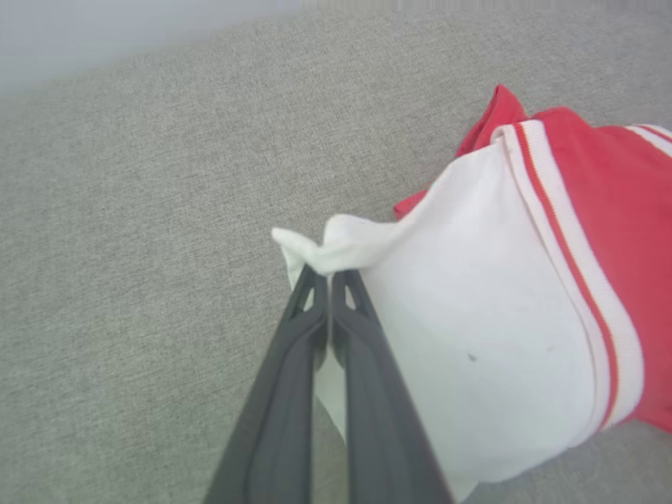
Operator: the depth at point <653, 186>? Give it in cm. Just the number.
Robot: 13.8
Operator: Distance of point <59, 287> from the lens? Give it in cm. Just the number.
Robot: 17.1
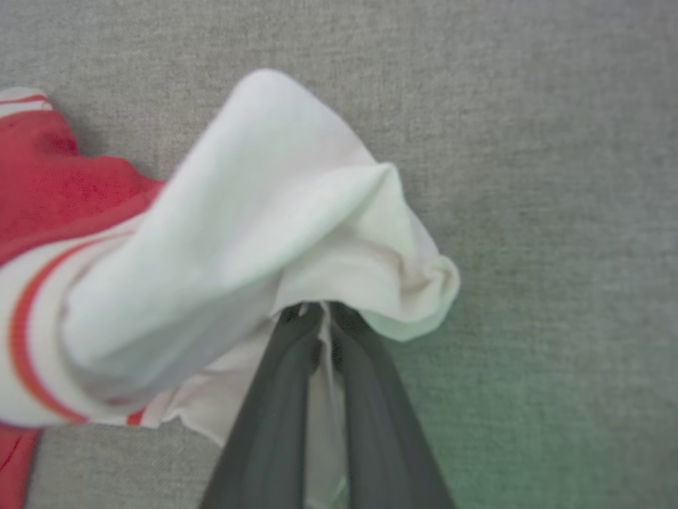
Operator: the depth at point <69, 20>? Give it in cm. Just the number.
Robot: 11.3
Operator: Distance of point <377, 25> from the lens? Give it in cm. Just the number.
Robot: 10.1
